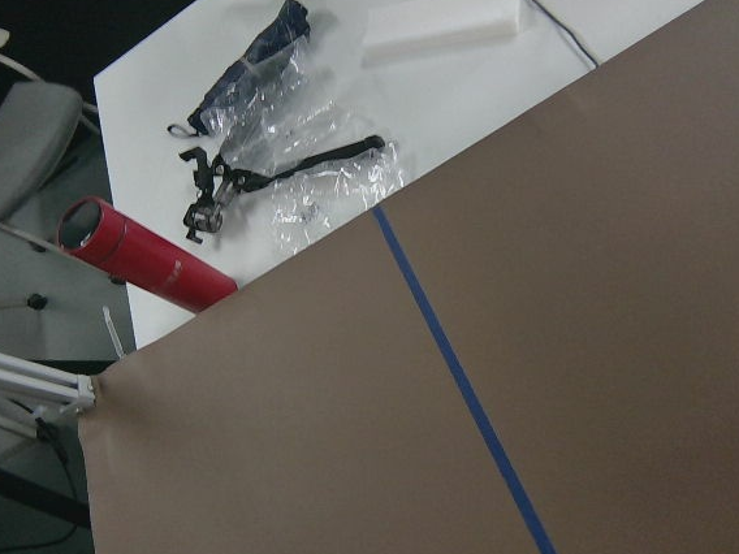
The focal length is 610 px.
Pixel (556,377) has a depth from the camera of 0.388 meters.
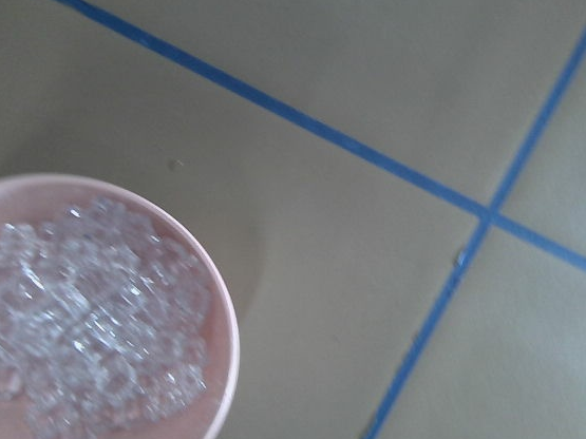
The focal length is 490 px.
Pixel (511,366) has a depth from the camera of 0.392 meters.
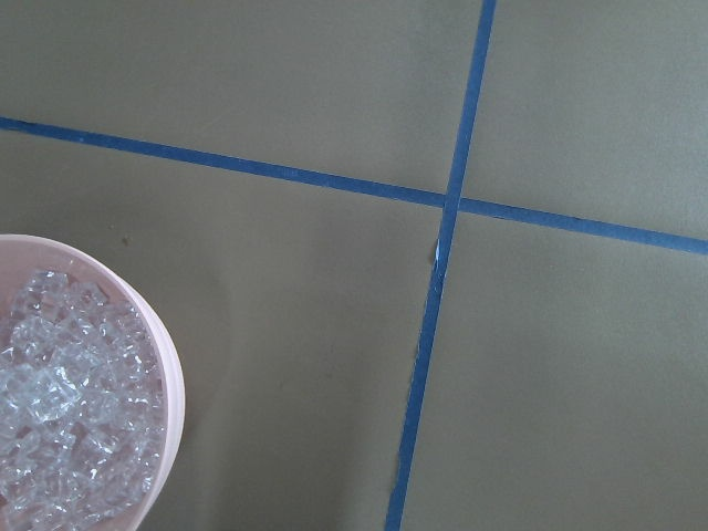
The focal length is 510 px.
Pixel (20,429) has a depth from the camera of 0.321 meters.
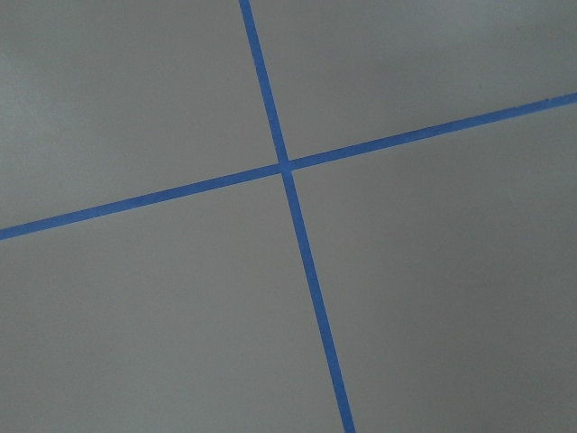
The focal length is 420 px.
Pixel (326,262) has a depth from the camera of 0.397 meters.
